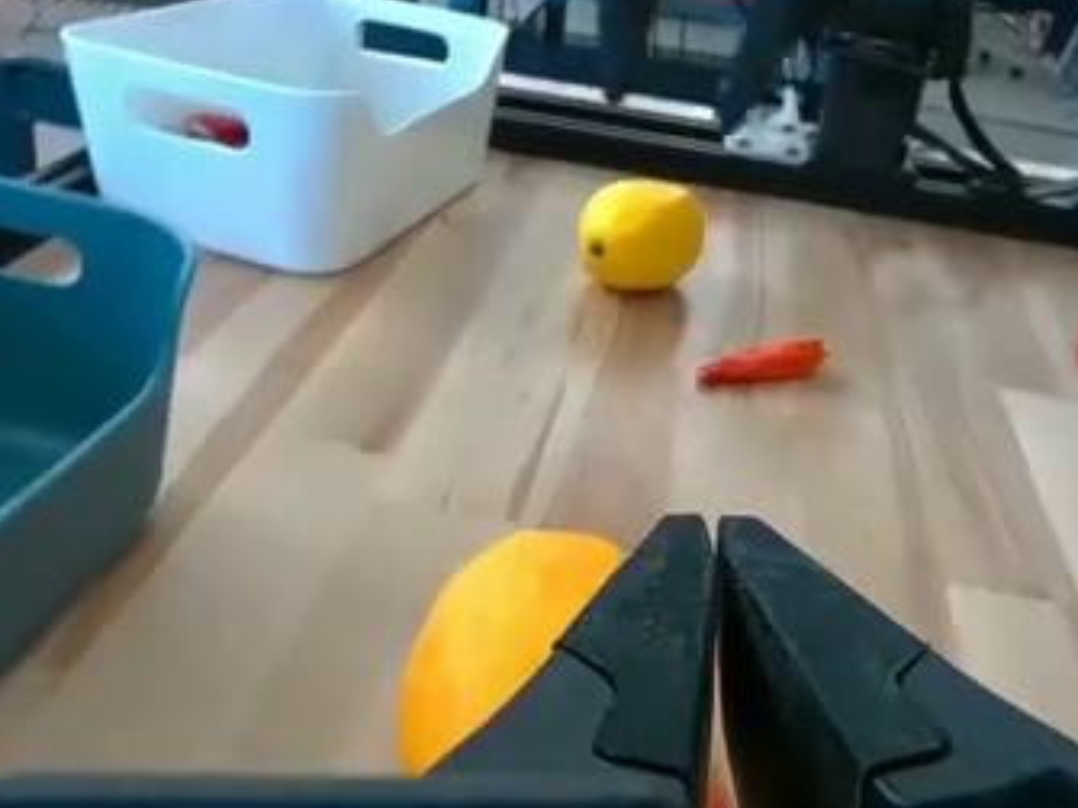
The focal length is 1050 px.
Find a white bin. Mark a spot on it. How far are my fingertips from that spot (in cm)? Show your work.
Where the fingertips would meet: at (721, 571), depth ≈ 11.0 cm
White bin: at (284, 107), depth ≈ 40.4 cm
Forward = object depth - fingertip depth = 40.4 - 11.0 = 29.4 cm
Right of the fingertips ≈ -14.2 cm
Down from the fingertips ≈ -12.8 cm
Straight-line distance = √(forward² + right² + down²) = √(29.4² + (-14.2)² + (-12.8)²) = 35.1 cm
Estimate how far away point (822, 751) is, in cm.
6.8
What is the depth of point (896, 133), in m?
0.600
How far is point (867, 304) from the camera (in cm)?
50.1
